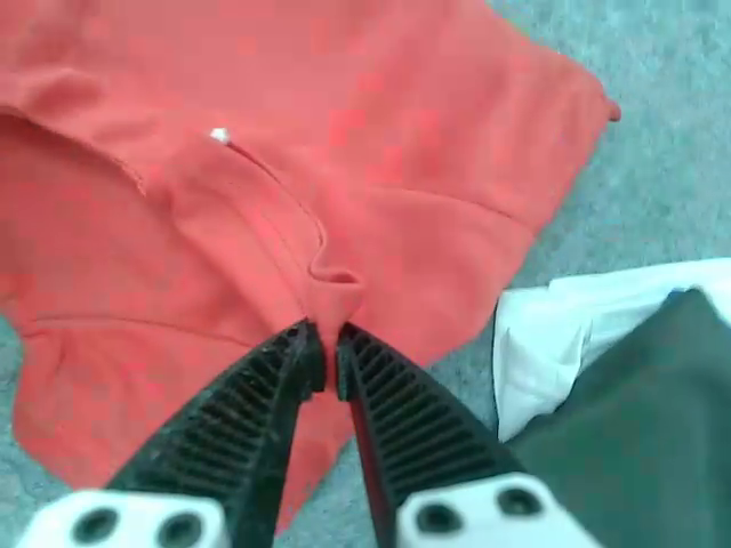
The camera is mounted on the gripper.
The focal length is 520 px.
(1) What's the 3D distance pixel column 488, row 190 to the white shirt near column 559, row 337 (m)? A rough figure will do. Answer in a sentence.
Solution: In the real scene, pixel column 488, row 190 and the white shirt near column 559, row 337 are separated by 0.07m, point to point.
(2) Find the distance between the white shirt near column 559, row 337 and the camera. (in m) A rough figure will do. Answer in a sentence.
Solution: Measured from the camera, the white shirt near column 559, row 337 is 0.22m away.
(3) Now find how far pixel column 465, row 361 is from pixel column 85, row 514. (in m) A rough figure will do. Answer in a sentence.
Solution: Measured point to point, pixel column 85, row 514 and pixel column 465, row 361 are 0.18m apart.
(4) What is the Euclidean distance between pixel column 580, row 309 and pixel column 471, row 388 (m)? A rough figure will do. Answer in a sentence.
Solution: Pixel column 580, row 309 and pixel column 471, row 388 sit about 0.06m from each other.
